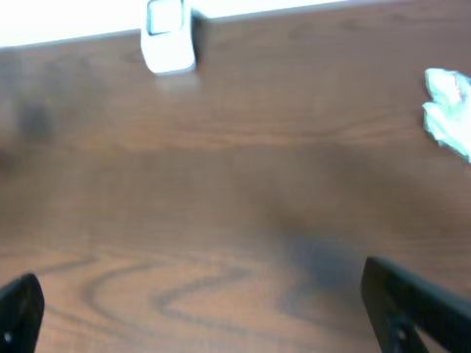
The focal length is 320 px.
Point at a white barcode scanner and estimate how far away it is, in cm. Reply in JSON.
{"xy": [167, 27], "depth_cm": 55.6}
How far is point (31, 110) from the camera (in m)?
0.630
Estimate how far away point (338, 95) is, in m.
0.471
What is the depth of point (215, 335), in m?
0.331
